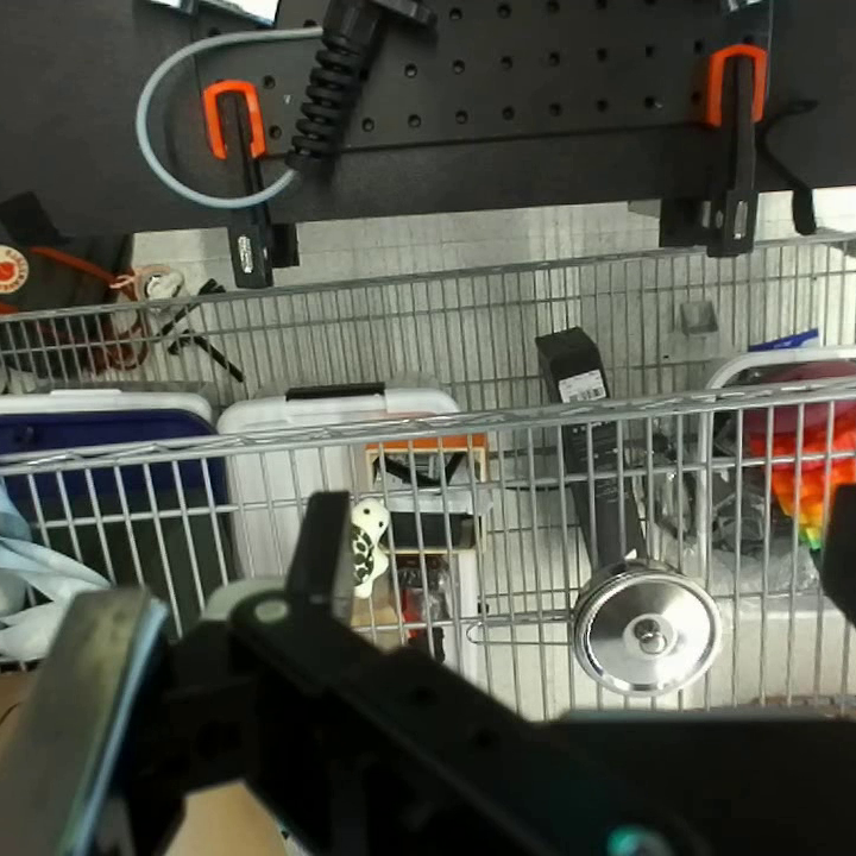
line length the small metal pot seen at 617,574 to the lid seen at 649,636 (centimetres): 5.2
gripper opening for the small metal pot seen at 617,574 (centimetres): 11.1
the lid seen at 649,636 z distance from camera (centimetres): 61.4
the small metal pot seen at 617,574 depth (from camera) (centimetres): 60.5
